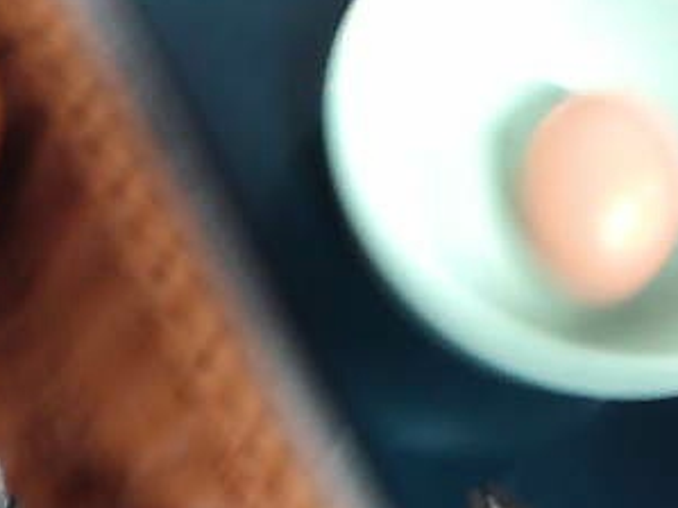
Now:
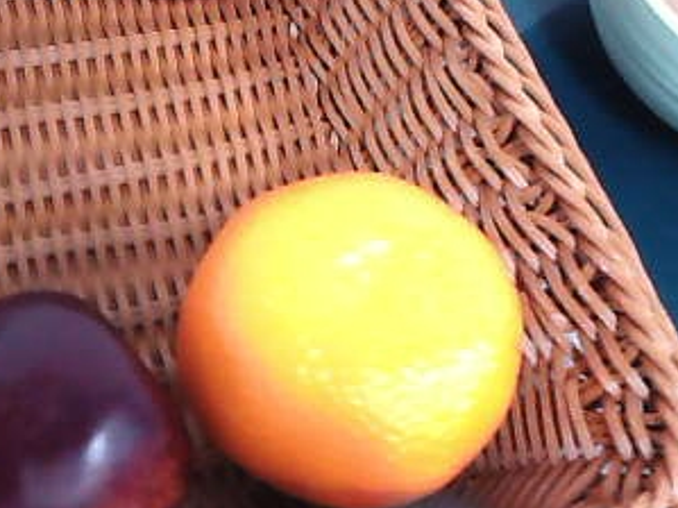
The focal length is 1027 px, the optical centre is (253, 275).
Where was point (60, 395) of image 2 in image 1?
out of view
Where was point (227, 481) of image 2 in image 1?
out of view
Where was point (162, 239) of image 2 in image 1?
out of view
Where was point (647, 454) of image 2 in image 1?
out of view
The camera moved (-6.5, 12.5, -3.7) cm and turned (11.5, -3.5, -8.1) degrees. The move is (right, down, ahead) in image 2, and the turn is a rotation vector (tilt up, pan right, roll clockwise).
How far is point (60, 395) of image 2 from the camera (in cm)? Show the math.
In image 1: out of view, so can't triangulate
Depth ≈ 19.5 cm
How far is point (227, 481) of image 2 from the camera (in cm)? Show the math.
In image 1: out of view, so can't triangulate
Depth ≈ 25.0 cm
